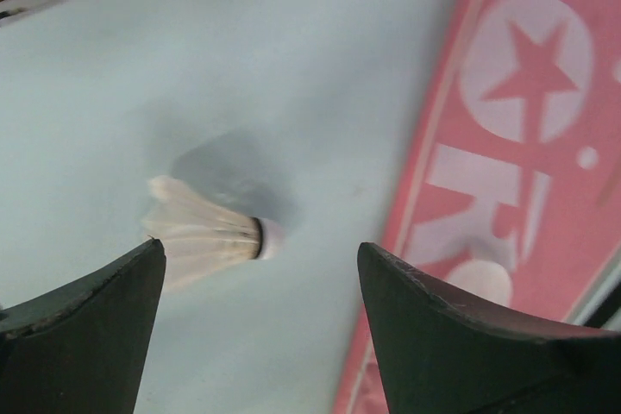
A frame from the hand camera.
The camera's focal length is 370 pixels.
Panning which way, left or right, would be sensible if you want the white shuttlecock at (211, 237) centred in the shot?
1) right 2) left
2)

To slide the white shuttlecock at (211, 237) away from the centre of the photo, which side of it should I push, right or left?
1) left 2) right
2)

